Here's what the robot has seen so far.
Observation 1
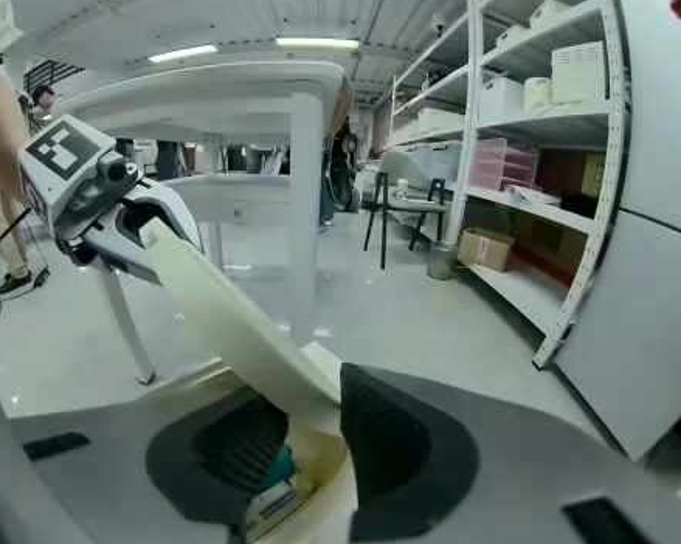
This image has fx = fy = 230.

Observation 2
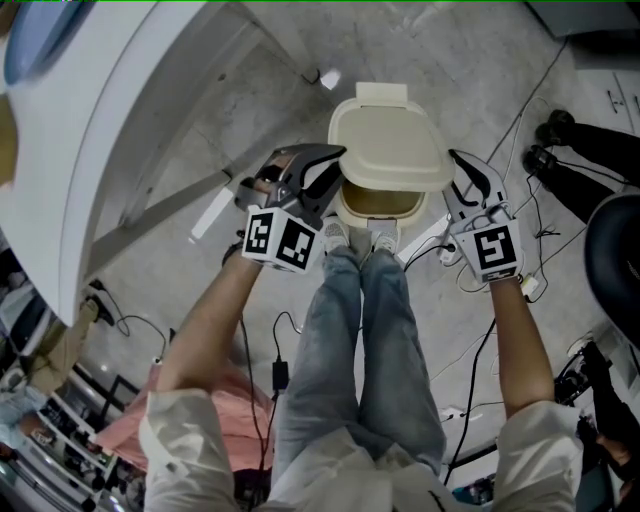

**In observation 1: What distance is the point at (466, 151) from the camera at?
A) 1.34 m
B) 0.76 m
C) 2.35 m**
A)

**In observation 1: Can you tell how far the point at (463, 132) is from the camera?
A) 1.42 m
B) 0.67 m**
A)

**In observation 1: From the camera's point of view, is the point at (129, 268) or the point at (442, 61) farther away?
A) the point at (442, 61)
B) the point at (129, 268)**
A)

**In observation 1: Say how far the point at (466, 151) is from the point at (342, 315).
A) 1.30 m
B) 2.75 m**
A)

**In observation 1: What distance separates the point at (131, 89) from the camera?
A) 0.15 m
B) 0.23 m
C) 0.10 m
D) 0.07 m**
B)

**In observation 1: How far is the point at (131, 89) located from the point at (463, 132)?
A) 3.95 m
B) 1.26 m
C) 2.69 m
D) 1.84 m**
D)

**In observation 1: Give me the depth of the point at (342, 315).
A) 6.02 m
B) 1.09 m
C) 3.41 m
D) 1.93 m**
B)

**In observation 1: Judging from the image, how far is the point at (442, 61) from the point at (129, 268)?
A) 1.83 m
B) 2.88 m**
B)

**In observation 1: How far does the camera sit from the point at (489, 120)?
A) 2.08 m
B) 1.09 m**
B)

